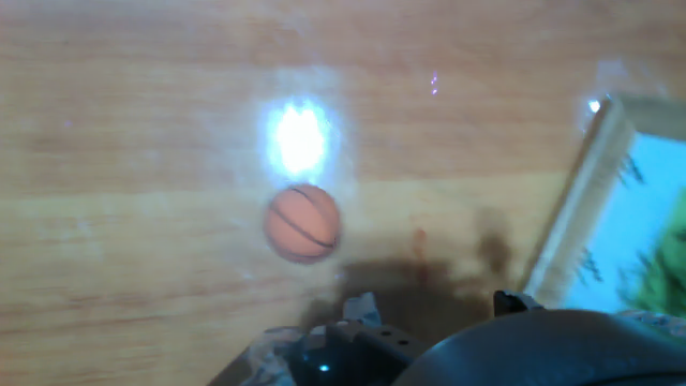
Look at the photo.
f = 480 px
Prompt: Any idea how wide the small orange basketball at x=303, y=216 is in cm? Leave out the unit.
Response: 6.2

